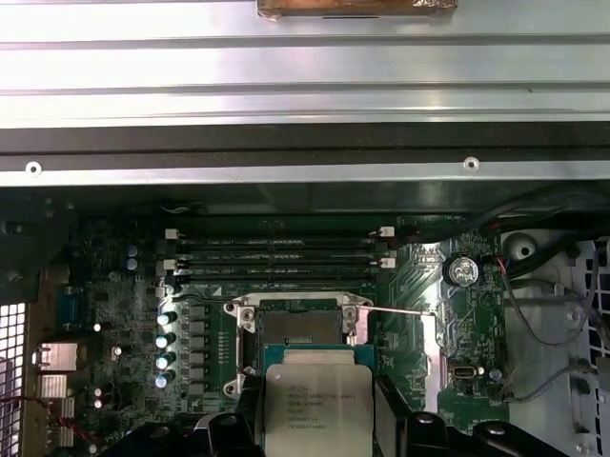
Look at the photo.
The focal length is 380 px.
**Question:** Of the spot at (389, 202) and the spot at (422, 48), is the latter farther from the camera? Write 1 for yes and 0 for no.
**Answer:** 1

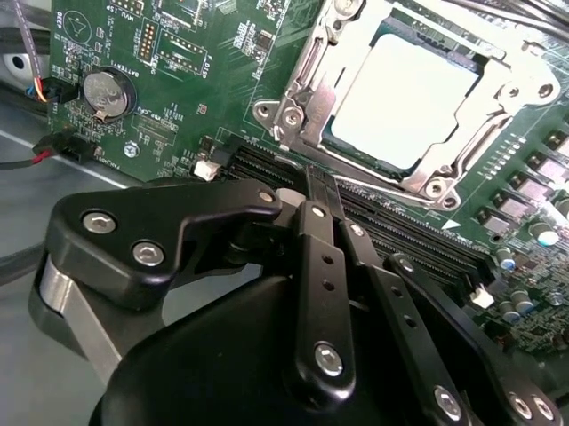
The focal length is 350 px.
**Question:** Of the spot at (543, 368) and the spot at (111, 193), is the latter farther from the camera? Write 1 for yes and 0 for no.
**Answer:** 0

